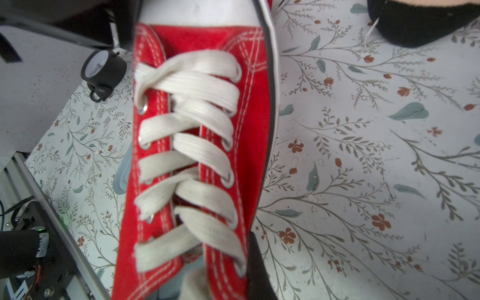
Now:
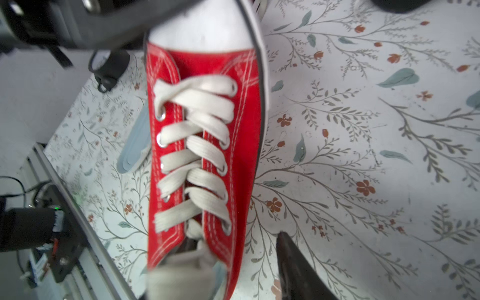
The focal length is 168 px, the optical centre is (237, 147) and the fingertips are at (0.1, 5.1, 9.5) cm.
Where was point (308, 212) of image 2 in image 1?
[323, 245]
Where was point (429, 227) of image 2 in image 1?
[446, 266]
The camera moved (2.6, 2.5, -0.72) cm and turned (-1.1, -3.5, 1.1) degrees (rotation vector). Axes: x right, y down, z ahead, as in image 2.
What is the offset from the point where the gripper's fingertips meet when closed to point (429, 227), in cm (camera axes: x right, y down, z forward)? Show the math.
Match in image 1: (446, 266)
Lens distortion: small
With the camera's turn undone = (446, 266) rotated by (1.1, 3.5, -1.1) degrees = (474, 267)
Shift in x = 474 - 429 = 45 px
Pixels from centre = 474 - 237 = 237 px
Depth = (focal length * move right - pixels from centre * move ahead) / shift = (168 * 2.6 - 237 * (-0.72)) / 45 = (436.8 - (-170.64)) / 45 = 607.44 / 45 = 13.5 cm
Right of the camera: about 15.4 cm
Down from the camera: about 6.1 cm
From the fingertips = (right, down, depth) - fingertips = (15.4, 6.1, 13.5) - (0.1, 5.1, 9.5) = (15.3, 1.0, 4.0) cm
Would closing now pinch that exact spot? no
